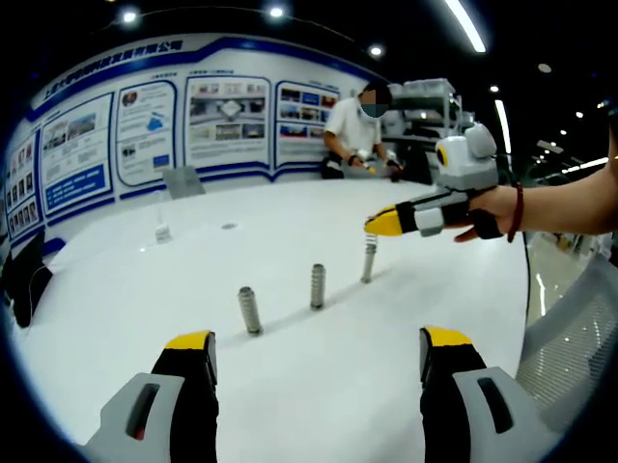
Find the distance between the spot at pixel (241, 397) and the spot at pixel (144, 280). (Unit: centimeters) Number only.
26.8
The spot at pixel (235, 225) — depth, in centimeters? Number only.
50.0
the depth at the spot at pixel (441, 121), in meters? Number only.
2.729
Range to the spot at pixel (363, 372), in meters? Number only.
0.151
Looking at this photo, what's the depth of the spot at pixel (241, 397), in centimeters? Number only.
12.2
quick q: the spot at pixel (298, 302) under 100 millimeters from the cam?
Nope
